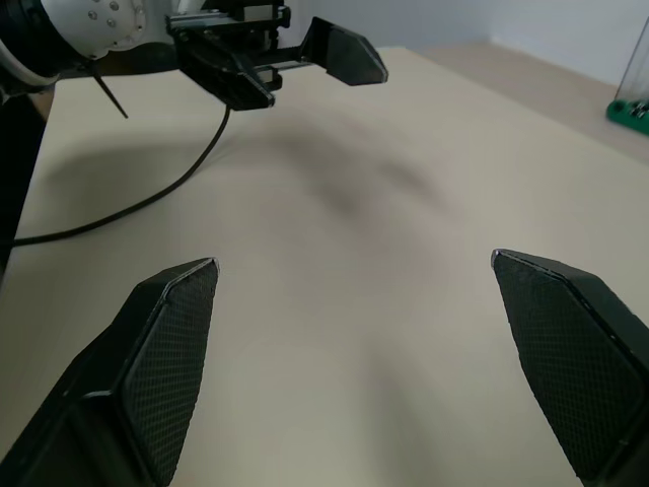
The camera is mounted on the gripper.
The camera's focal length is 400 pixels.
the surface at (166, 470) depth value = 6.8 centimeters.
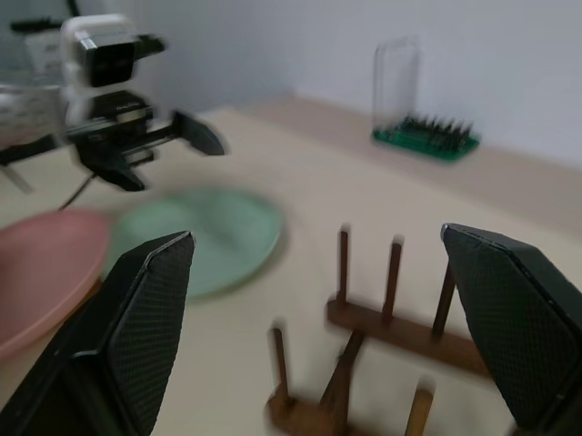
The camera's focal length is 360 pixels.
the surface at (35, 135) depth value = 34.0 centimeters.
